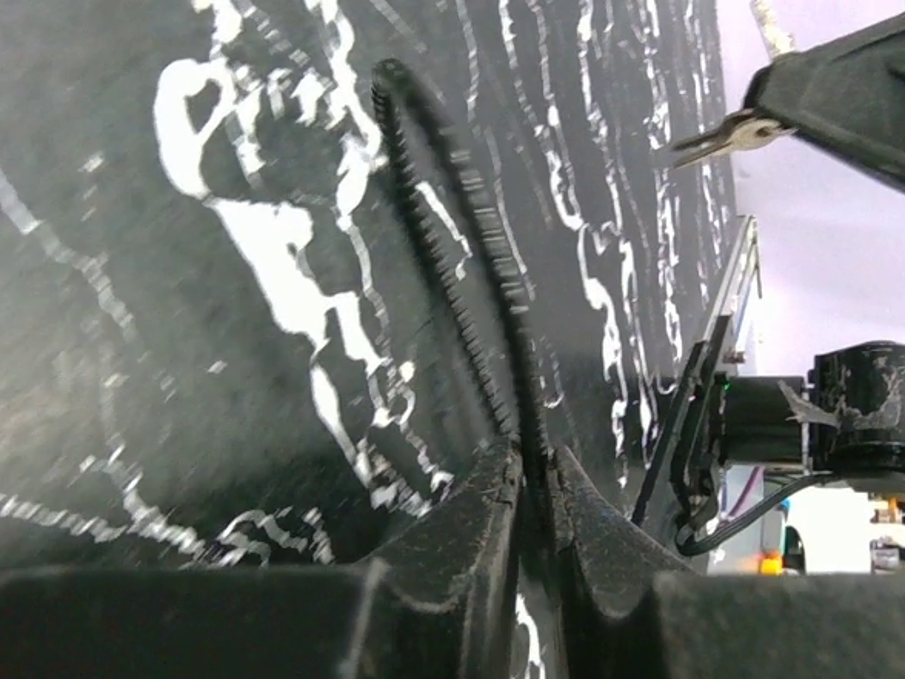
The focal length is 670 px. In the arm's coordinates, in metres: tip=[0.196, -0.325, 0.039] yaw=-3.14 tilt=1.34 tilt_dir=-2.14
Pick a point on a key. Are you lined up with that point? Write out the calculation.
Key: at (747, 131)
Spot straight below the gripper: (531, 455)
Error right in the picture ≈ 0.060 m
Error up in the picture ≈ 0.093 m
Picture right, in the arm's axes = (cos(yaw), sin(yaw)) = (cos(-3.14), sin(-3.14)) = (-1.000, -0.002)
Picture up, in the arm's axes = (-sin(yaw), cos(yaw)) = (0.002, -1.000)
Move = error right · picture right + error up · picture up = 0.060 · (-1.000, -0.002) + 0.093 · (0.002, -1.000) = (-0.060, -0.093) m
Target = tip + move = (0.196, -0.325) + (-0.060, -0.093) = (0.136, -0.418) m
Distance to move = √((-0.060)² + (-0.093)²) = 0.111 m
Lined up (within 0.02 m)? 0.111 ≥ 0.02, so no
